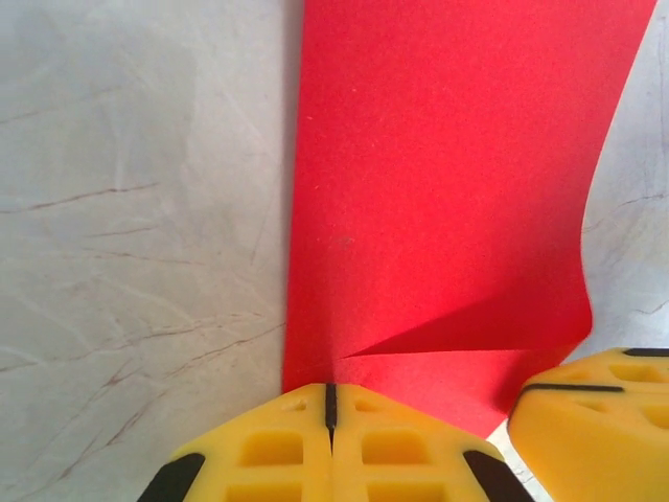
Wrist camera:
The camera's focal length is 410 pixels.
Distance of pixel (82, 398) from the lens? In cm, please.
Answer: 6.9 cm.
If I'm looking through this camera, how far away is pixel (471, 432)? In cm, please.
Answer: 12.2 cm.
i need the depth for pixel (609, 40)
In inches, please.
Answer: 4.1 in.
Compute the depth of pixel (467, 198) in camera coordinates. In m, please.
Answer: 0.096 m.
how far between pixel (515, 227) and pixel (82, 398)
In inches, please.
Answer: 4.1 in.
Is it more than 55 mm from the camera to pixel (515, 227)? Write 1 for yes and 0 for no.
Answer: 1
